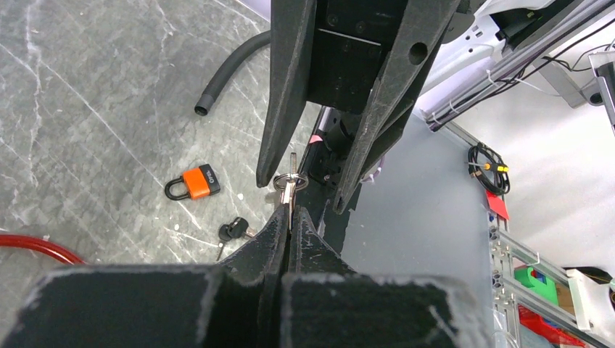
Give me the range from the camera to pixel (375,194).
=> 63.6 cm
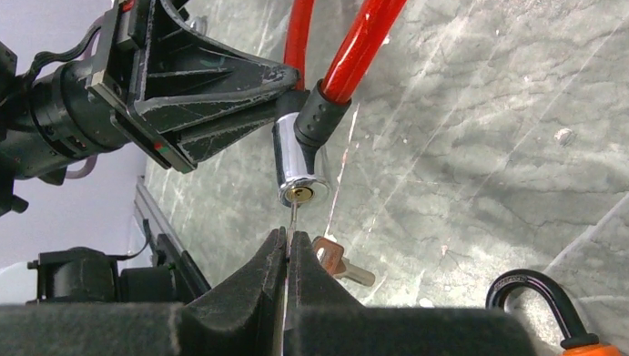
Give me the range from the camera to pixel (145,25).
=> 23.1 cm
